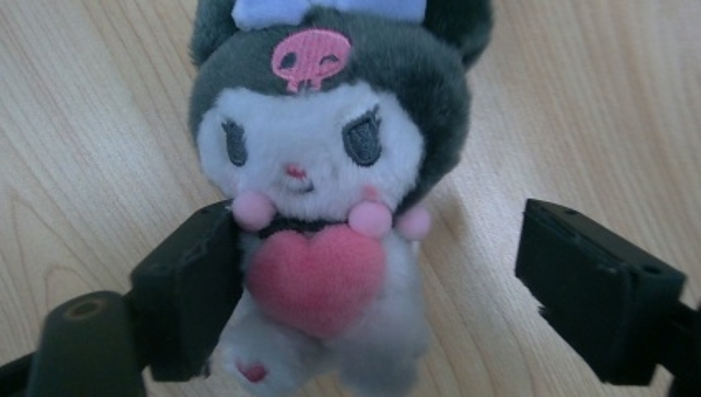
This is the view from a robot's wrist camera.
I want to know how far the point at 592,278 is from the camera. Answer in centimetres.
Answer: 6.8 centimetres.
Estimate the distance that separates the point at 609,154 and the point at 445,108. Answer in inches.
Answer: 3.6 inches.
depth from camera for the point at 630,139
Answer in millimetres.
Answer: 127 millimetres.
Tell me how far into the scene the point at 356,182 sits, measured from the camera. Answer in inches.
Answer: 2.9 inches.
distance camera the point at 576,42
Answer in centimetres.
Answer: 12.6 centimetres.
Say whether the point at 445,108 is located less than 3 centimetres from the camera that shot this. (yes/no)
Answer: No.
